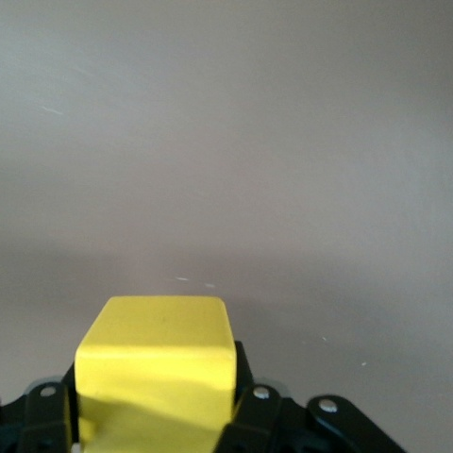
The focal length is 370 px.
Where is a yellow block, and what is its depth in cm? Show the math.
Location: (156, 359)
Endpoints: (75, 374), (235, 374)
Size in pixels = 235 - 75 = 160 px
Actual size ≈ 5.1 cm
Depth = focal length * actual size / size in pixels = 370 * 5.1 / 160 = 11.8 cm
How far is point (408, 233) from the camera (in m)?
0.267
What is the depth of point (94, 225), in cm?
27.0
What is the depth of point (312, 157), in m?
0.260
